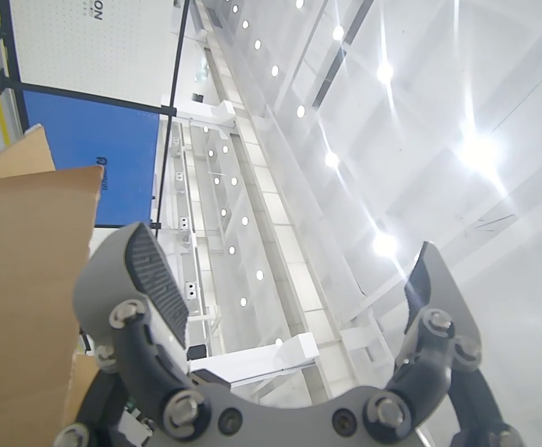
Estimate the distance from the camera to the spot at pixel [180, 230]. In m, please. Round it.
around 8.5 m

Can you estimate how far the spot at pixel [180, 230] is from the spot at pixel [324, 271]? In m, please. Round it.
around 4.6 m

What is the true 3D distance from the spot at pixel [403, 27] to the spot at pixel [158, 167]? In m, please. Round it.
around 5.1 m

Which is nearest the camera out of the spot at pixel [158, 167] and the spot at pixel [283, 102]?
the spot at pixel [158, 167]

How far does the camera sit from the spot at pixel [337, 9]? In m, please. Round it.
around 6.0 m

